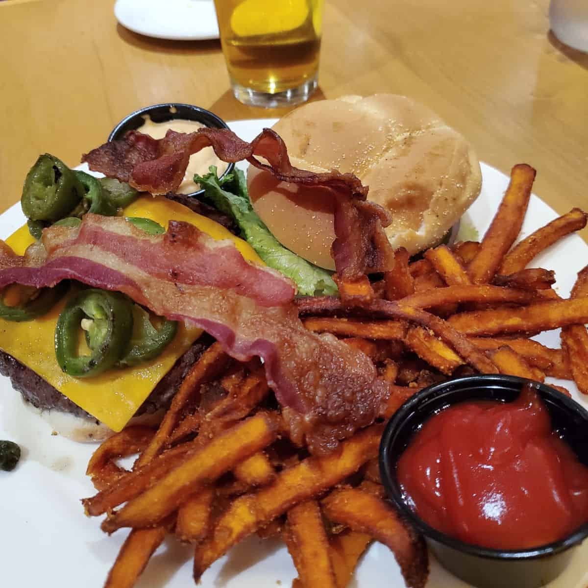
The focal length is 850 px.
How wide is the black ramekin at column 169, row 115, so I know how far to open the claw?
5.3 cm

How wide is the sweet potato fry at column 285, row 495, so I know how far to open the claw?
1.1 cm

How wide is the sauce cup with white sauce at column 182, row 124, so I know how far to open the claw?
5.8 cm

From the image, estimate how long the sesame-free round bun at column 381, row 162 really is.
10.7 cm

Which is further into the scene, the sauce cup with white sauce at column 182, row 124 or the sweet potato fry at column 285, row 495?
The sauce cup with white sauce

